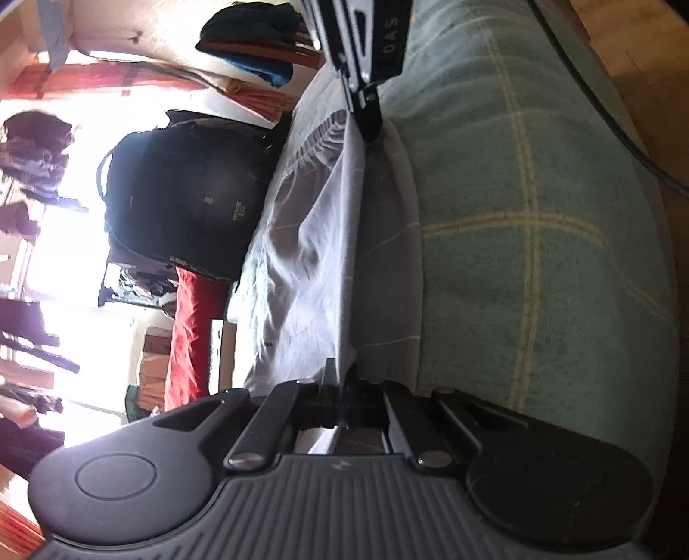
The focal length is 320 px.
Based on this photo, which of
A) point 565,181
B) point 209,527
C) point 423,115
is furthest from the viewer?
point 423,115

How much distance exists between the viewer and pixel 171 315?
75.32 inches

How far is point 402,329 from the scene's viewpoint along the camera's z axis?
13.7 centimetres

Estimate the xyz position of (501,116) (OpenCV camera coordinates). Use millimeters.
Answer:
(73, -78, 115)

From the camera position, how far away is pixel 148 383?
63.51 inches

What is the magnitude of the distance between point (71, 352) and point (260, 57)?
2.46m

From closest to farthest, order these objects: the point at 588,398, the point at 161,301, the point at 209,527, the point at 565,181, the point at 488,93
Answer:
the point at 209,527
the point at 588,398
the point at 565,181
the point at 488,93
the point at 161,301

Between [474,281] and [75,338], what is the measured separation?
287.8 centimetres

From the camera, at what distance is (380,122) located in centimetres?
18.3

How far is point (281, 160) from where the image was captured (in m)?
0.56

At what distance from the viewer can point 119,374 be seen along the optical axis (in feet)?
6.80

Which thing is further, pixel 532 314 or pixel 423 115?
pixel 423 115

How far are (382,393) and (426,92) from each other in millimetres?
172

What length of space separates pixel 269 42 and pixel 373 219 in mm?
1170

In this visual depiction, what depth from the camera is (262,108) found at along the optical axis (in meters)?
1.80

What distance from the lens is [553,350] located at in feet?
0.28

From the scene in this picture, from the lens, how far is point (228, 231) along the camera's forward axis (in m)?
0.66

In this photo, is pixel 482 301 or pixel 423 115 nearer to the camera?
pixel 482 301

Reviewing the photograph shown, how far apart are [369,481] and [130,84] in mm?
2180

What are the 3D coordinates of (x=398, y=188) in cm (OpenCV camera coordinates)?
(3.1, -5.4, 16.2)

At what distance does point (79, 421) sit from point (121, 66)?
2628mm

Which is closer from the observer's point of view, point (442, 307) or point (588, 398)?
point (588, 398)

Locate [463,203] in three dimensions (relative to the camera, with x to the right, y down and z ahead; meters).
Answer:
(0.054, -0.038, 0.130)
